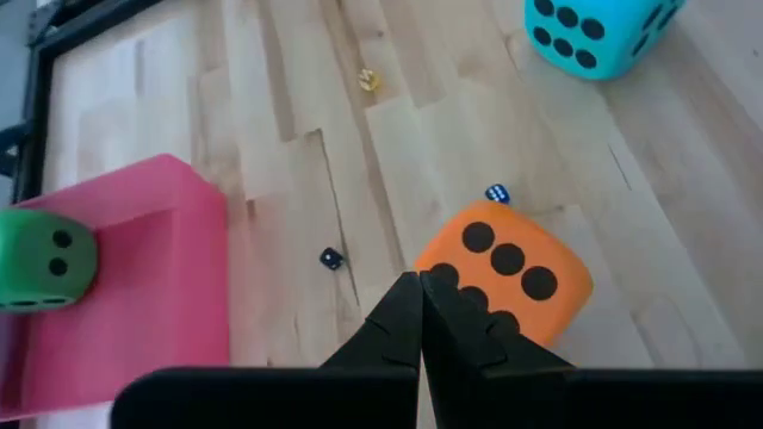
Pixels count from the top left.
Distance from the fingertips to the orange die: 10.0 cm.
